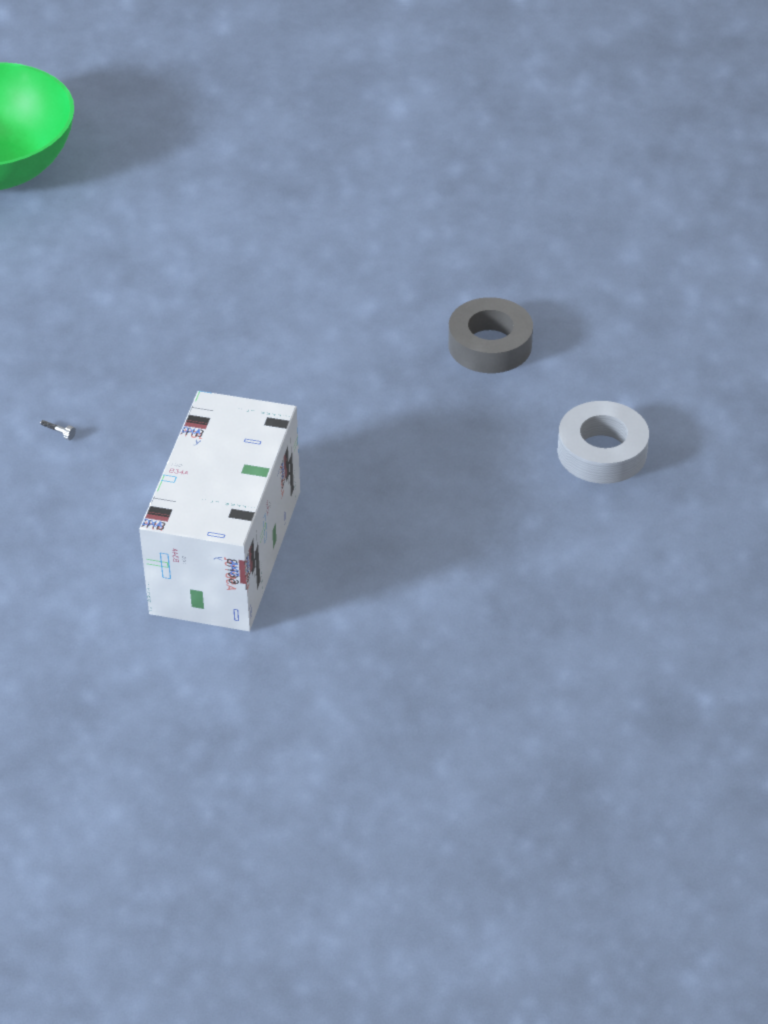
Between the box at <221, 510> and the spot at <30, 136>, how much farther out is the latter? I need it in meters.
0.4 metres
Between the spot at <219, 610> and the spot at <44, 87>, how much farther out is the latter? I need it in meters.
0.3 metres
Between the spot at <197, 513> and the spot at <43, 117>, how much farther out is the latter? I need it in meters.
0.4 metres
